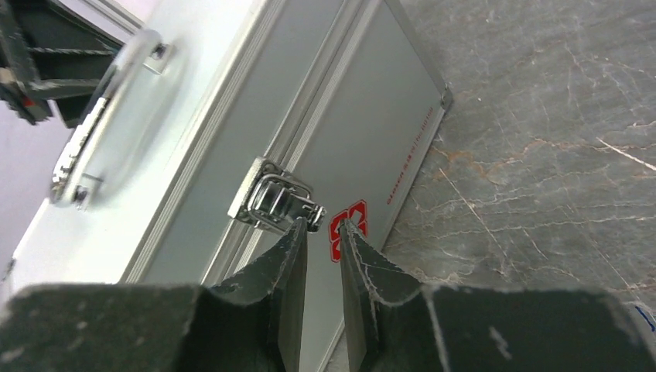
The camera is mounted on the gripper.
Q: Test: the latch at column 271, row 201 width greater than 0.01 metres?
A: yes
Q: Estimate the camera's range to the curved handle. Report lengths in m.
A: 0.149
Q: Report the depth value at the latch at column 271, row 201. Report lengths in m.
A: 0.146
